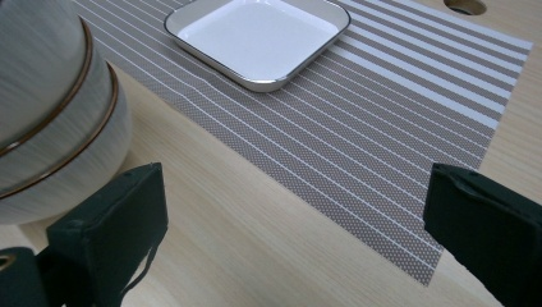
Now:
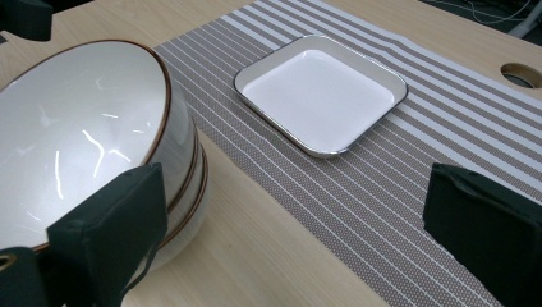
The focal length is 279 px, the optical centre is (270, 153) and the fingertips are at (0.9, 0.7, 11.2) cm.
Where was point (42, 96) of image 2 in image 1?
out of view
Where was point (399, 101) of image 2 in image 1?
[341, 31]
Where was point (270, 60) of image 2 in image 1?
[207, 3]
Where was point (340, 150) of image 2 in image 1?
[279, 78]
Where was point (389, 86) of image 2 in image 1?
[332, 20]
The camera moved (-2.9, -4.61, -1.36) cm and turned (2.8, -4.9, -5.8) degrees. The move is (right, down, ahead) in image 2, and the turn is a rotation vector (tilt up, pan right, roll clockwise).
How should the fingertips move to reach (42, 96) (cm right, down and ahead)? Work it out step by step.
In image 1: out of view, so can't triangulate
Depth ≈ 16.9 cm
Right of the camera ≈ -14.0 cm
Down from the camera ≈ -3.5 cm
Offset = (right, down, depth) − fingertips = (-14.0, -3.5, 16.9) − (0.9, 0.7, 11.2) = (-14.9, -4.2, 5.7) cm
Between the fingers? no
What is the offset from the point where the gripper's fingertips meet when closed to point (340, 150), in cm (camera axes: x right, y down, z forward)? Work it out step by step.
In image 1: (279, 78)
Lens distortion: small
With the camera's turn undone = (279, 78) rotated by (-2.8, 4.9, 5.8) degrees = (310, 94)
Parallax in y = 94 − 150 = -56 px
Pixels from centre = 94 − 153 = -59 px
Depth = (focal length × move down − pixels from centre × move ahead) ÷ parallax = (279 × (-4.61) − (-59) × (-1.36)) ÷ (-56) = (-1286.19 − 80.24) ÷ (-56) = -1366.43 ÷ (-56) = 24.4 cm
Right of the camera = (x − centre x) × depth ÷ focal length = (340 − 270) × 24.4 ÷ 279 = 6.1 cm
Down from the camera = (y − centre y) × depth ÷ focal length = (150 − 153) × 24.4 ÷ 279 = -0.3 cm
Offset = (right, down, depth) − fingertips = (6.1, -0.3, 24.4) − (0.9, 0.7, 11.2) = (5.2, -1.0, 13.2) cm
Between the fingers? no
